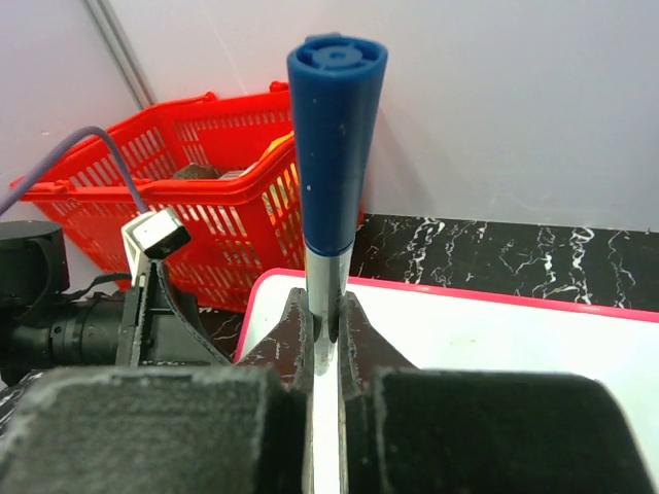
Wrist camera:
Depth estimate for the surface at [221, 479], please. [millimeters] It's roughly 35 mm from the lens.
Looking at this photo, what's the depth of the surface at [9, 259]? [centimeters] 28.9 cm from the camera.
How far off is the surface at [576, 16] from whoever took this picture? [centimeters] 42.6 cm, roughly.
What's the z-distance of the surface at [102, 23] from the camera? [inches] Maybe 27.2 in.
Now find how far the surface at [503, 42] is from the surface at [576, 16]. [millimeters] Approximately 75 mm.
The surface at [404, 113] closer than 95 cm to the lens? yes
